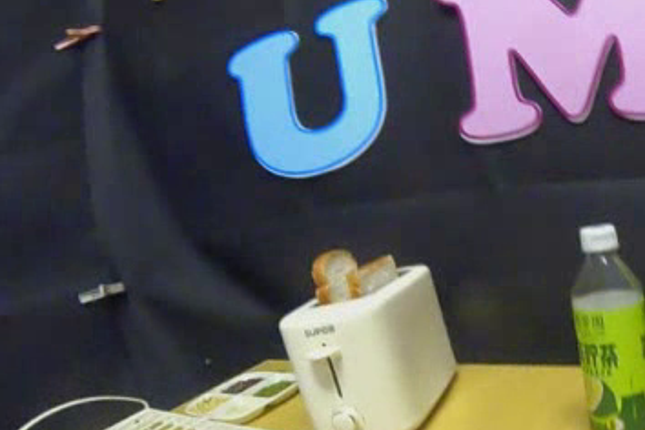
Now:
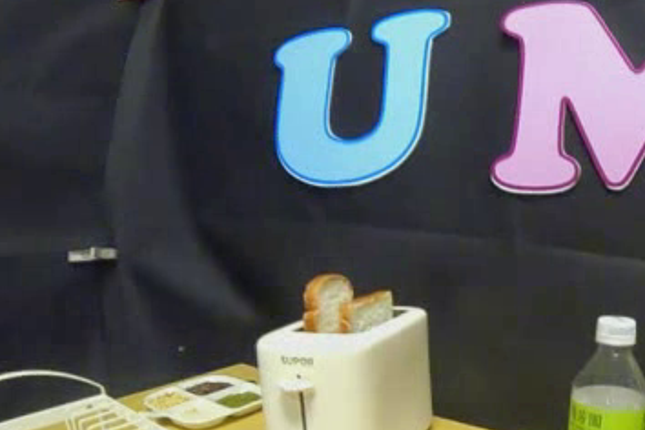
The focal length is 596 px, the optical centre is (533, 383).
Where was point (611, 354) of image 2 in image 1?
[599, 260]
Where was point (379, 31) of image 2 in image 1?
[323, 26]
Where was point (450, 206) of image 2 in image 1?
[428, 169]
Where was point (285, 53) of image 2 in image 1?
[237, 64]
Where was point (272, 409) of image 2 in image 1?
[305, 381]
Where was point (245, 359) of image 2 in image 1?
[270, 354]
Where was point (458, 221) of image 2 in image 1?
[437, 181]
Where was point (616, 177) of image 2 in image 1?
[575, 110]
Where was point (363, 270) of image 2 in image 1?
[360, 243]
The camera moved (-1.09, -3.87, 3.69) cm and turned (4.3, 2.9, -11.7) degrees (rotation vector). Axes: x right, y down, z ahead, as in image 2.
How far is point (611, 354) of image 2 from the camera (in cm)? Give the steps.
Same point in image 1: (599, 260)
Lens distortion: too large to triangulate
Depth: about 42.3 cm
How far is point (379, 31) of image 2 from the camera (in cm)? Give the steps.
Same point in image 1: (323, 26)
Lens distortion: too large to triangulate
Depth: about 68.3 cm
